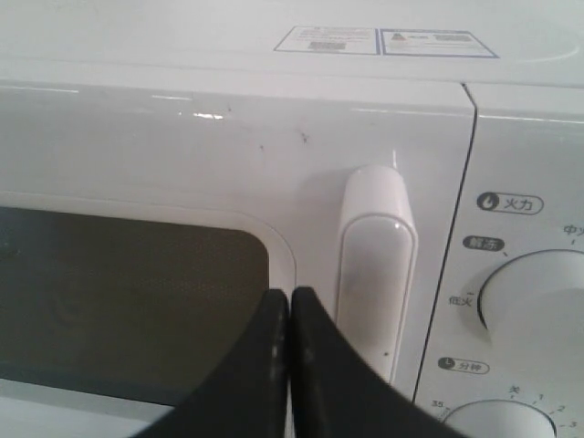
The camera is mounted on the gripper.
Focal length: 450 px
- Which is the far one, the point at <97, 186> or the vertical bar handle located at <374, 275>?
Options: the point at <97, 186> | the vertical bar handle located at <374, 275>
- the point at <97, 186>
- How far off is the point at <547, 139> from whoever took this picture?
Options: 21.0 cm | 13.2 cm
- 13.2 cm
- Depth reading at the point at <232, 32>?
Options: 22.8 cm | 35.5 cm
- 22.8 cm
